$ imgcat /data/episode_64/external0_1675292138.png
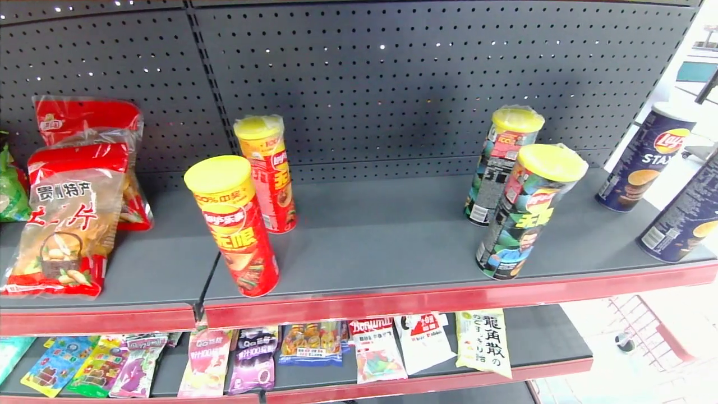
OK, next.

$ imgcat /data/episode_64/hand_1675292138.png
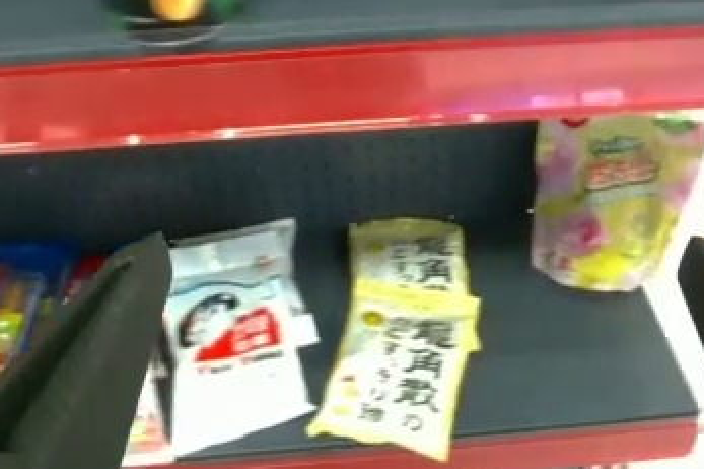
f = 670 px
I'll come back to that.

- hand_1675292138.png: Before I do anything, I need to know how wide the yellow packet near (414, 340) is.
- 0.122 metres wide.
